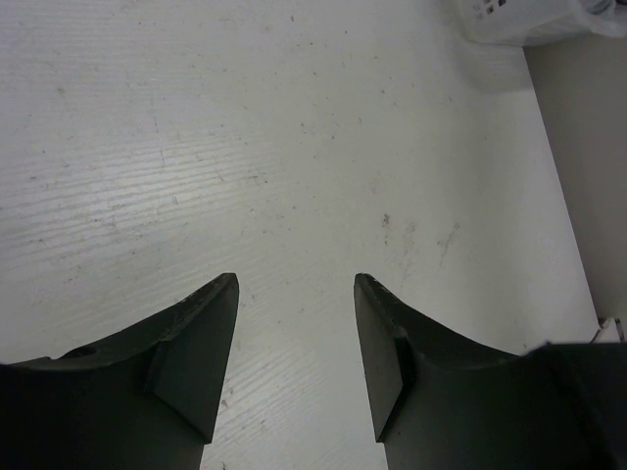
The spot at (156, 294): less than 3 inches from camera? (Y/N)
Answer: N.
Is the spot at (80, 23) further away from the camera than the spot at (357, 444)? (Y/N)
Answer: N.
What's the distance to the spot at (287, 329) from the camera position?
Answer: About 9.1 inches.
